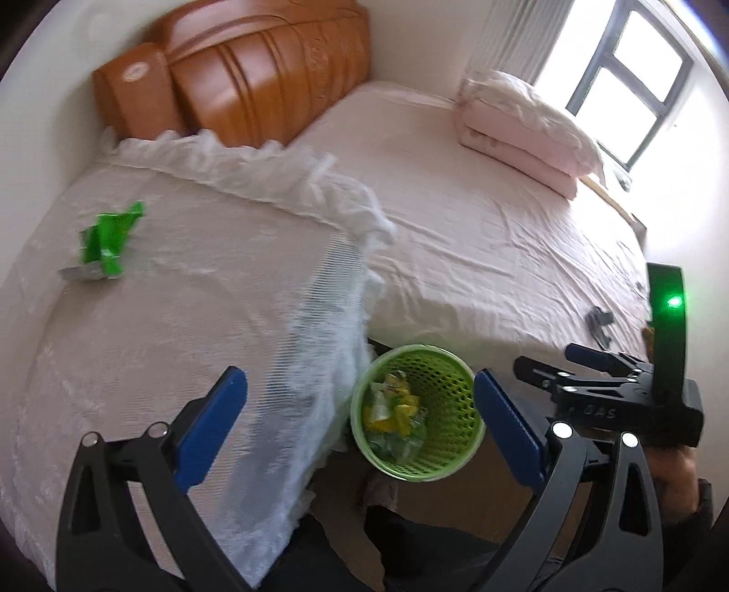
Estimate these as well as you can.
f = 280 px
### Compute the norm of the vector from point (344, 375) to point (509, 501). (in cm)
~109.7 centimeters

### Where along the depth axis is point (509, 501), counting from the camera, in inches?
~32.2 inches

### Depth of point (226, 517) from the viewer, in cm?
~15.1 centimeters

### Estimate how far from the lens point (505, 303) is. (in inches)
~25.5 inches

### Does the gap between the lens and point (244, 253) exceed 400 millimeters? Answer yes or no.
no

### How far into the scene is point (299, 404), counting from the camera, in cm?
~21.9 centimeters

